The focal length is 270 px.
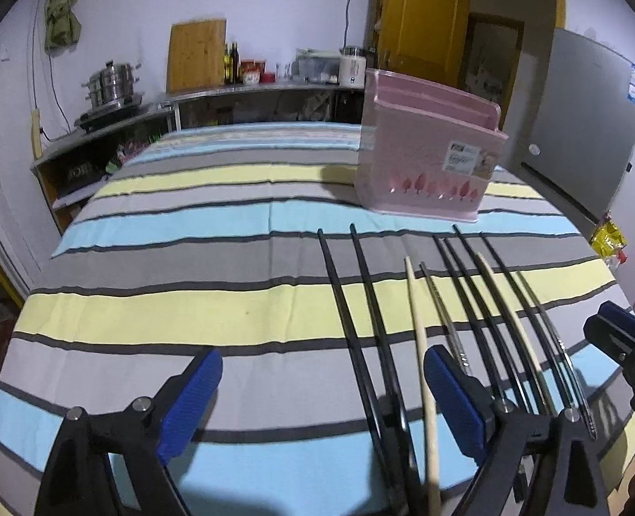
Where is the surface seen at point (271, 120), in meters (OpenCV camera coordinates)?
(-0.279, -0.839, 1.488)

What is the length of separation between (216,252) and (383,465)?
0.186 m

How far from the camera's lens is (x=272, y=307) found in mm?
171

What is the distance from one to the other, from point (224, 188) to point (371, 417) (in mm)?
260

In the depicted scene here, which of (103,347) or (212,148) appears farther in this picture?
(212,148)

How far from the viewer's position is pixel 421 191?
0.258 metres

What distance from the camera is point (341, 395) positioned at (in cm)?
13.0

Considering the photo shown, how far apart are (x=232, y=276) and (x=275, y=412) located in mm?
102

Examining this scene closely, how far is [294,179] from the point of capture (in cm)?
30.7

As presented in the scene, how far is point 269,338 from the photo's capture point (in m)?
0.154

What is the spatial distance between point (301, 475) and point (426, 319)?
0.126m

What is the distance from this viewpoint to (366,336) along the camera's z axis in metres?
0.160

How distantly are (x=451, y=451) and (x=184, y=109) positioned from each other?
1.608 metres

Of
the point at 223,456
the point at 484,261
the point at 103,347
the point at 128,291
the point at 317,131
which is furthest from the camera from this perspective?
the point at 317,131

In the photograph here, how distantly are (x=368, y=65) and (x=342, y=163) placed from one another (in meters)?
1.274

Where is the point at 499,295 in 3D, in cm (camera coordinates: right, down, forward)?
(15.4, 3.0, 19.0)

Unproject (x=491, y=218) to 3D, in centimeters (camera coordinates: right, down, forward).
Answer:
(21.5, -5.2, 28.6)

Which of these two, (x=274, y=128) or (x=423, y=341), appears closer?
(x=423, y=341)

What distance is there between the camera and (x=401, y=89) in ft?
0.857

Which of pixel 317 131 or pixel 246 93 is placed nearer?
pixel 317 131

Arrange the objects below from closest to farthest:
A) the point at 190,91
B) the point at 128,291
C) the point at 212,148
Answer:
the point at 128,291 < the point at 212,148 < the point at 190,91

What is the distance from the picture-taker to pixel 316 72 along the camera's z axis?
4.325 ft

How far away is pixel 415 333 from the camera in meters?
0.163
